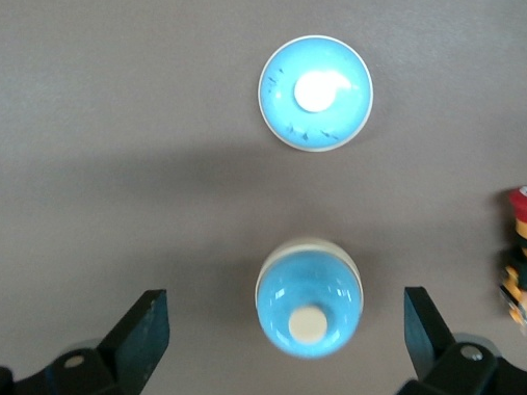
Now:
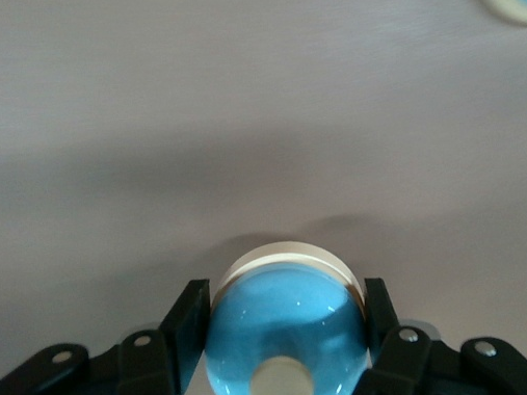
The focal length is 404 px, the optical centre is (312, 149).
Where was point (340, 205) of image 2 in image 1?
[139, 280]
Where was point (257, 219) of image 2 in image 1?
[73, 285]
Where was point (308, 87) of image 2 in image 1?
[116, 186]
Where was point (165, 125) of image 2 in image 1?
[6, 205]
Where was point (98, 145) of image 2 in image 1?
out of view
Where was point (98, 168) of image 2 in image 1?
out of view
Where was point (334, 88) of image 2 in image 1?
[136, 188]
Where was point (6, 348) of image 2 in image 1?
out of view
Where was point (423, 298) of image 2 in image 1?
[207, 364]
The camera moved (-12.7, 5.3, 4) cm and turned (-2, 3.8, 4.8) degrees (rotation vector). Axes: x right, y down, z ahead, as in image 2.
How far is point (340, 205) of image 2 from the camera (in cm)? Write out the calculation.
Same point in image 1: (139, 280)
Lens distortion: small
With the camera's turn undone = (139, 280) rotated by (2, -3.8, -4.8) degrees = (120, 284)
Disparity in x = 120 − 340 = -220 px
Pixels from centre = 120 − 312 = -192 px
Depth = (focal length × move right − pixels from centre × move ahead) / disparity = (404 × (-12.7) − (-192) × 4) / (-220) = (-5130.8 − (-768)) / (-220) = -4362.8 / (-220) = 19.8 cm
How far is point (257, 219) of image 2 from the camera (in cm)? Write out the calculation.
Same point in image 1: (73, 285)
Lens distortion: small
With the camera's turn undone = (73, 285) rotated by (2, -3.8, -4.8) degrees = (51, 296)
Disparity in x = 51 − 257 = -206 px
Pixels from centre = 51 − 312 = -261 px
Depth = (focal length × move right − pixels from centre × move ahead) / disparity = (404 × (-12.7) − (-261) × 4) / (-206) = (-5130.8 − (-1044)) / (-206) = -4086.8 / (-206) = 19.8 cm
